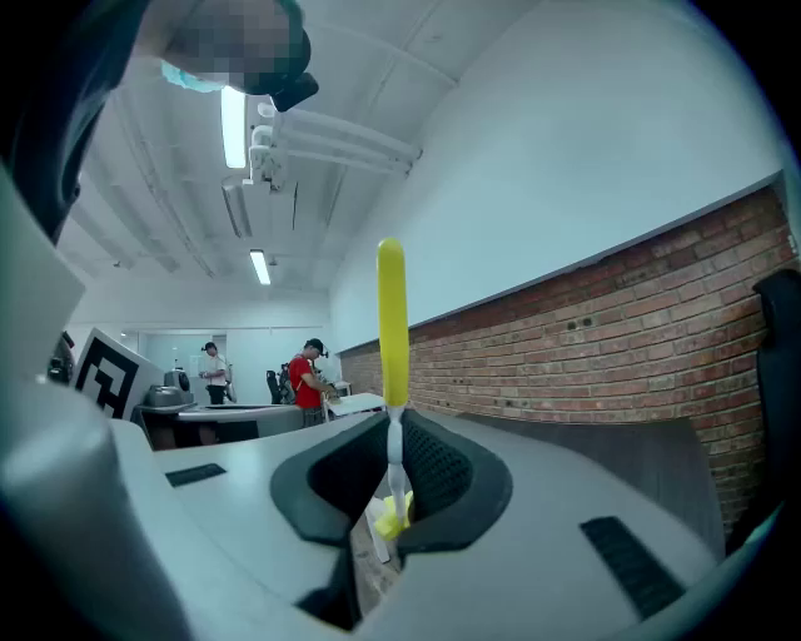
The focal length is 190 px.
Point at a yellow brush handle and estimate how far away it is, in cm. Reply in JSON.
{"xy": [393, 326], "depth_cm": 9.0}
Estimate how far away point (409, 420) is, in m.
0.094
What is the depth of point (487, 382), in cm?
104.6
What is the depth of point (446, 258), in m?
1.159
